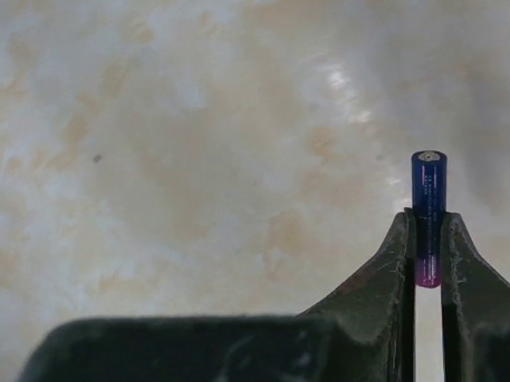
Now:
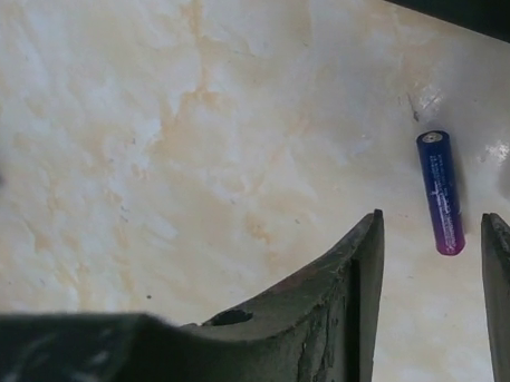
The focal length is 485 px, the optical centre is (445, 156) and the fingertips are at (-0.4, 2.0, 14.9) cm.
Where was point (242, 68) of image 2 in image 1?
out of view
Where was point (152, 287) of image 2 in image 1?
[111, 149]
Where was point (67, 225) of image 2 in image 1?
[34, 32]
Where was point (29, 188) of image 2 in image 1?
out of view
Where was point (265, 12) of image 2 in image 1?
out of view
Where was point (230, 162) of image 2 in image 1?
[347, 65]
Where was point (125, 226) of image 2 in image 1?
[132, 70]
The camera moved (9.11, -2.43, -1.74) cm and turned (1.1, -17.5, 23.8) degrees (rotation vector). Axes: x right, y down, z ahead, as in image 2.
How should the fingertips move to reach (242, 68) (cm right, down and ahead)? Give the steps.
Same point in image 1: out of view, so can't triangulate
Depth by eye ≈ 16.2 cm
Right of the camera = (x - centre x) * depth / focal length = (242 - 445) * 16.2 / 485 = -6.8 cm
Down from the camera = (y - centre y) * depth / focal length = (68 - 156) * 16.2 / 485 = -2.9 cm
Offset = (right, down, depth) - fingertips = (-6.8, -2.9, 16.2) - (-0.4, 2.0, 14.9) = (-6.4, -4.9, 1.3) cm
Between the fingers? no
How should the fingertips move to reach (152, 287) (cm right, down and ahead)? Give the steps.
Same point in image 1: (111, 149)
Lens distortion: small
With the camera's turn undone = (111, 149) rotated by (-1.1, 17.5, -23.8) degrees = (315, 248)
Shift in x = 315 - 152 = 163 px
Pixels from centre = 315 - 445 = -130 px
Depth = (focal length * move right - pixels from centre * move ahead) / shift = (485 * 9.11 - (-130) * (-1.74)) / 163 = (4418.35 - 226.2) / 163 = 4192.15 / 163 = 25.7 cm
Right of the camera ≈ -15.8 cm
Down from the camera ≈ 7.1 cm
Offset = (right, down, depth) - fingertips = (-15.8, 7.1, 25.7) - (-0.4, 2.0, 14.9) = (-15.4, 5.1, 10.8) cm
Between the fingers? no
